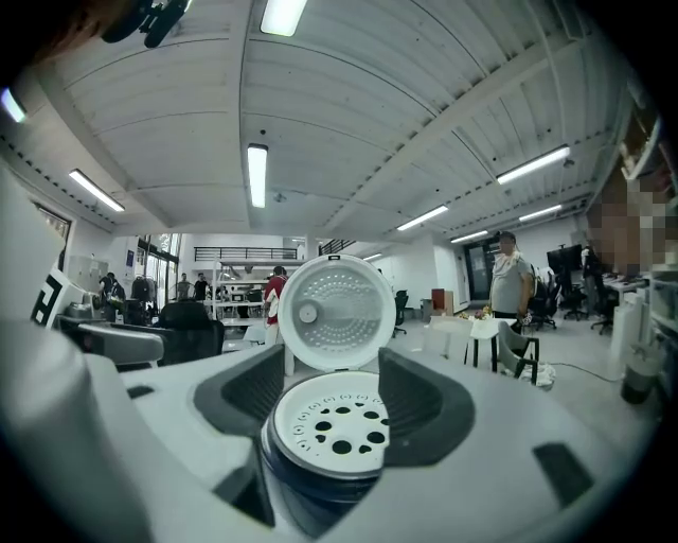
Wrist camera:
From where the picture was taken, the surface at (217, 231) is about 3.1 m away.
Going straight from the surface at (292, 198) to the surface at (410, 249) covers 4.0 m.
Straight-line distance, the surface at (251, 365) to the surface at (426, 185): 3.3 m.
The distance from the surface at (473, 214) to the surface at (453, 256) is 1.8 m.
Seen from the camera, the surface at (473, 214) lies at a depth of 3.3 m.
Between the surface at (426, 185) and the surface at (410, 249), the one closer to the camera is the surface at (426, 185).
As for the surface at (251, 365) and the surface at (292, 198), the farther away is the surface at (292, 198).
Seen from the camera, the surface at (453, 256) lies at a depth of 4.7 m.
